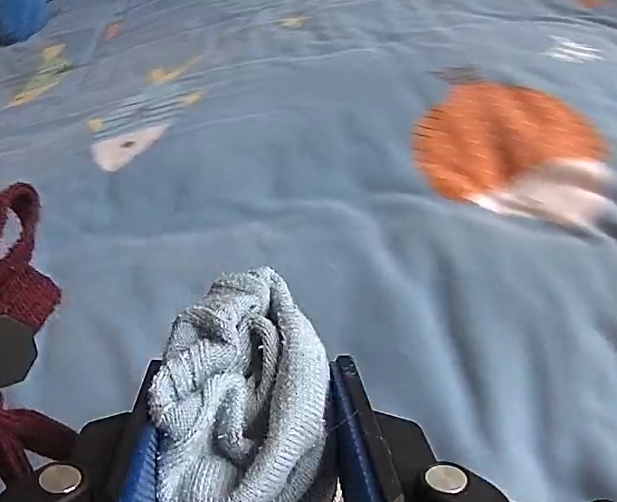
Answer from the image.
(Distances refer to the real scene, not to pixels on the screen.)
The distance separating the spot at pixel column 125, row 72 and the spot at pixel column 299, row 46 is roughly 9.3 inches.
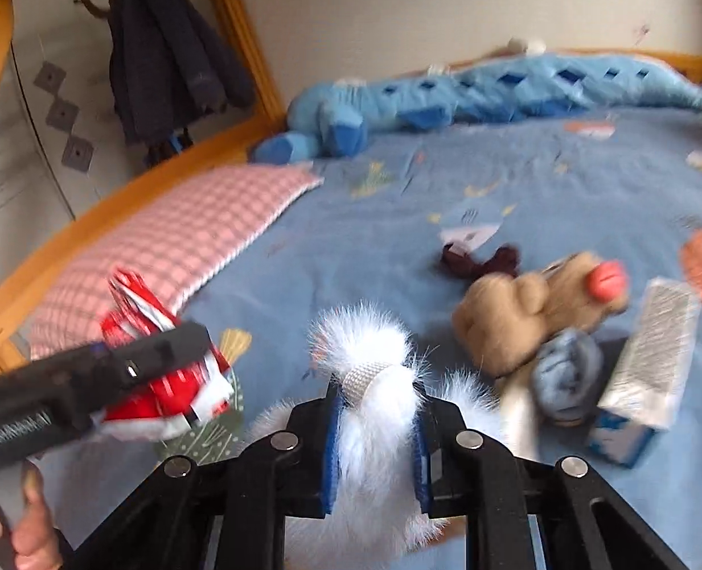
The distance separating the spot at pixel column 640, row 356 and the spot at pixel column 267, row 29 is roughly 57.5 inches.
